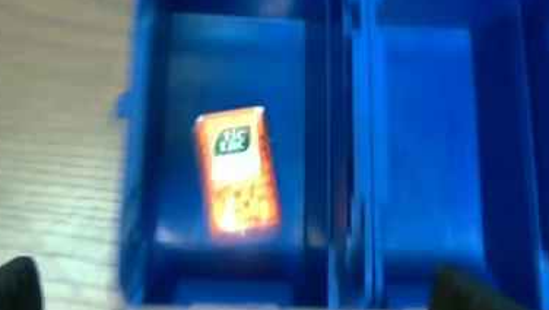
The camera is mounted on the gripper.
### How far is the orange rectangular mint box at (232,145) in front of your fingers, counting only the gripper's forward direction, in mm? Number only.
151

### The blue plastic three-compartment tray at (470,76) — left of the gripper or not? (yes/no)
No.

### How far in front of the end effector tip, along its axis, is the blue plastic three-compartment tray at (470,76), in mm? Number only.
200

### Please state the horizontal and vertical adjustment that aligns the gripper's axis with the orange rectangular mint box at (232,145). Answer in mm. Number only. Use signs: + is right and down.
(-6, 54)

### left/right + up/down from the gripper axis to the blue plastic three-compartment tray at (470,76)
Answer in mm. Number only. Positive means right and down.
(133, 29)

